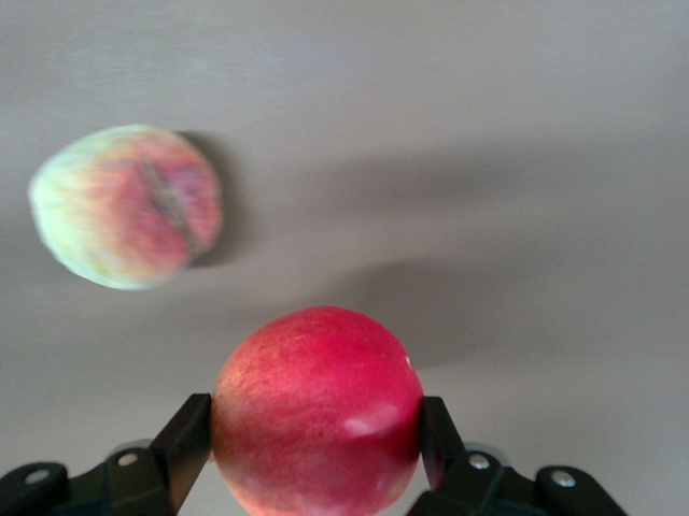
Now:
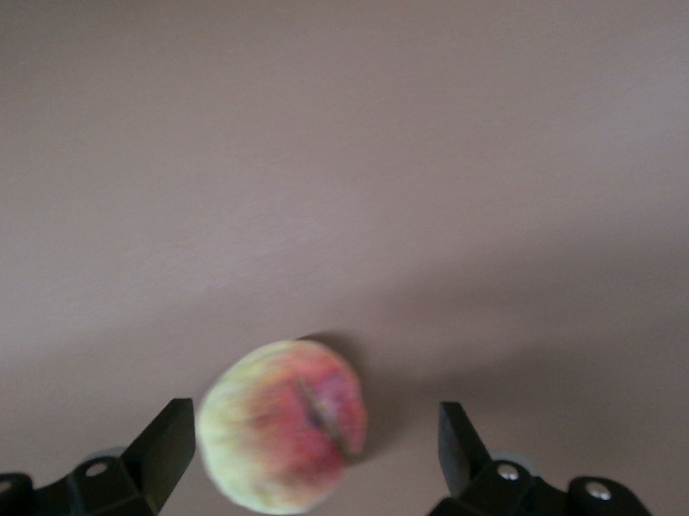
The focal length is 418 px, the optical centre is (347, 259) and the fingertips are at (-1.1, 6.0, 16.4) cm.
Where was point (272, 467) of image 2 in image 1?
[107, 237]
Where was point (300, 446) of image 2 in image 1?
[141, 224]
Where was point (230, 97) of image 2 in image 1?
out of view
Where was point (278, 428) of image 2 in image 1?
[116, 202]
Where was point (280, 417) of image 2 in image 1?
[120, 192]
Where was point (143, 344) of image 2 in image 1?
out of view
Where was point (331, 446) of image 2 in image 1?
[175, 233]
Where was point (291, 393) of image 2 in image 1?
[134, 173]
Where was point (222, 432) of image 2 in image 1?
[54, 198]
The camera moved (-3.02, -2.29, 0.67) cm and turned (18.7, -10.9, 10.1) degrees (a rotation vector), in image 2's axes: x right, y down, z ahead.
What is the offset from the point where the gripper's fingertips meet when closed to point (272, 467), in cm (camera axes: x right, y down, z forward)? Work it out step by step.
In image 1: (107, 237)
Lens distortion: small
Corrected for the turn = (107, 237) rotated by (-18.7, 10.9, -10.1) degrees = (206, 407)
Shift in x = 206 - 272 = -66 px
Pixels from centre = 206 - 347 = -141 px
Depth = (focal length × move right - pixels from centre × move ahead) / shift = (418 × (-3.02) - (-141) × 0.67) / (-66) = (-1262.36 - (-94.47)) / (-66) = -1167.89 / (-66) = 17.7 cm
Right of the camera = (x - centre x) × depth / focal length = (272 - 347) × 17.7 / 418 = -3.2 cm
Down from the camera = (y - centre y) × depth / focal length = (467 - 259) × 17.7 / 418 = 8.8 cm
Offset = (right, down, depth) - fingertips = (-3.2, 8.8, 17.7) - (-1.1, 6.0, 16.4) = (-2.1, 2.8, 1.3) cm
Between the fingers? no
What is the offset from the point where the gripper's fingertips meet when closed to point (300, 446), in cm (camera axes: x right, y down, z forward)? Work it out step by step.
In image 1: (141, 224)
Lens distortion: small
Corrected for the turn = (141, 224) rotated by (-18.7, 10.9, -10.1) degrees = (236, 389)
Shift in x = 236 - 300 = -64 px
Pixels from centre = 236 - 347 = -111 px
Depth = (focal length × move right - pixels from centre × move ahead) / shift = (418 × (-3.02) - (-111) × 0.67) / (-64) = (-1262.36 - (-74.37)) / (-64) = -1187.99 / (-64) = 18.6 cm
Right of the camera = (x - centre x) × depth / focal length = (300 - 347) × 18.6 / 418 = -2.1 cm
Down from the camera = (y - centre y) × depth / focal length = (446 - 259) × 18.6 / 418 = 8.3 cm
Offset = (right, down, depth) - fingertips = (-2.1, 8.3, 18.6) - (-1.1, 6.0, 16.4) = (-1.0, 2.3, 2.2) cm
Between the fingers? no
